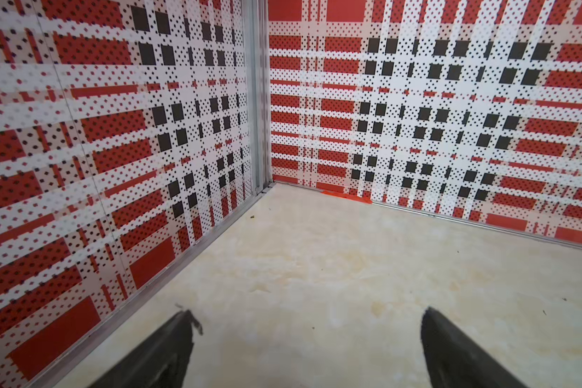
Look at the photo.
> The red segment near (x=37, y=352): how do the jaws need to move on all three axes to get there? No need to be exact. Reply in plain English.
Along the gripper's own axes, the red segment near (x=37, y=352) is offset from the fingertips by 268 mm to the left, 156 mm down and 87 mm forward.
